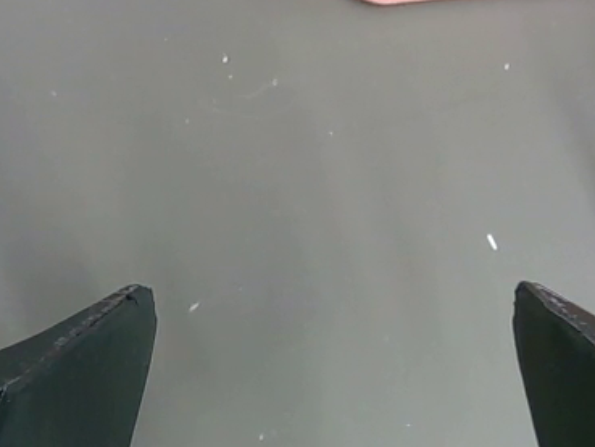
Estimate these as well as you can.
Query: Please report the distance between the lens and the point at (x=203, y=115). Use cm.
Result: 23.1 centimetres from the camera.
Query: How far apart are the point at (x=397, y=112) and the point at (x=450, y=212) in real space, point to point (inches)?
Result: That's roughly 2.0 inches.
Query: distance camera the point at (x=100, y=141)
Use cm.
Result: 21.3 centimetres, roughly.
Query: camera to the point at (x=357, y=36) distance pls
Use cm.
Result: Close to 26.9 centimetres.
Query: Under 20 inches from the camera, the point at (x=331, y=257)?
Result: yes
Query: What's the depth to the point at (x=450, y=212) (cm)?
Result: Depth: 27.6 centimetres.
